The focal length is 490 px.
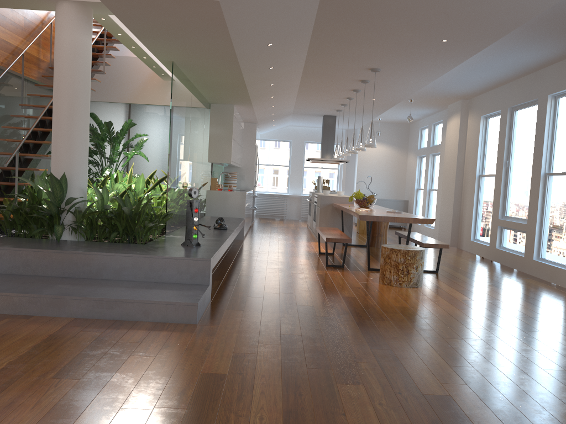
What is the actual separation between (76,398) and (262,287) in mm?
2619

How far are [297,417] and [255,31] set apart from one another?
10.9 ft

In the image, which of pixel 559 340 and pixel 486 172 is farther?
pixel 486 172

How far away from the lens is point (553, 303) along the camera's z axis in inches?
189

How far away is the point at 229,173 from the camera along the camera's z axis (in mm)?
10012

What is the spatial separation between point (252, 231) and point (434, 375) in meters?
7.29

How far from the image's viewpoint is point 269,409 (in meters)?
2.23

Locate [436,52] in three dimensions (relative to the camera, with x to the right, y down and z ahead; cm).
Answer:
(166, -173, 531)

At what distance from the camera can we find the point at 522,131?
7036mm

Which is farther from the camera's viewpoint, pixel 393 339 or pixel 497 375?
pixel 393 339

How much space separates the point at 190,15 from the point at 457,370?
3.11 m

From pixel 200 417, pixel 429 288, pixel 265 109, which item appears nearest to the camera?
pixel 200 417

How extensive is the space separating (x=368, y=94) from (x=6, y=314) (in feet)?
20.4

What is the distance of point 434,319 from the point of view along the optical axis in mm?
3950

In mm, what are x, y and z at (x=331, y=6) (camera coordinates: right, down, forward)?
(405, -1725, 4107)

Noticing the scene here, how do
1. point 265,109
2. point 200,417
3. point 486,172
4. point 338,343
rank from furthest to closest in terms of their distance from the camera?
point 265,109
point 486,172
point 338,343
point 200,417

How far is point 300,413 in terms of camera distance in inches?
87.0

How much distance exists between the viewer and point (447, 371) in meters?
2.83

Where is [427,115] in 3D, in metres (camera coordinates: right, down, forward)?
(3.27, -2.18, 11.10)

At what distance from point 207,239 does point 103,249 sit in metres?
1.27

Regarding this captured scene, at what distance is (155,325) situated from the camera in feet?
11.1

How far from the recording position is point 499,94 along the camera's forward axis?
766cm
